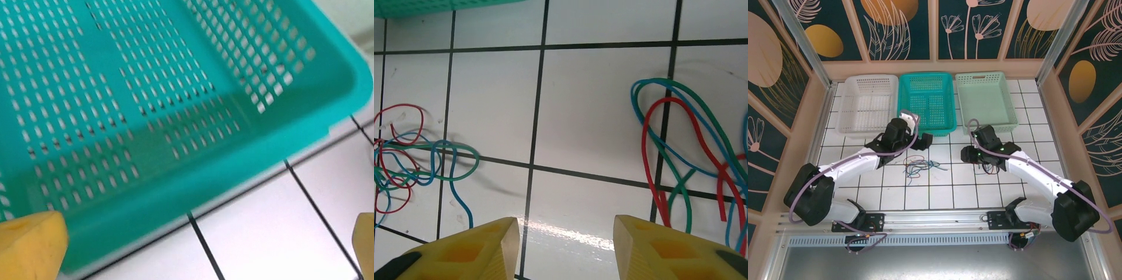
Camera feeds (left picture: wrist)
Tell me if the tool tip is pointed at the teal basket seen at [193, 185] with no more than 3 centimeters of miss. Yes
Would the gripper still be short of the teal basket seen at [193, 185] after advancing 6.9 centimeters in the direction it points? No
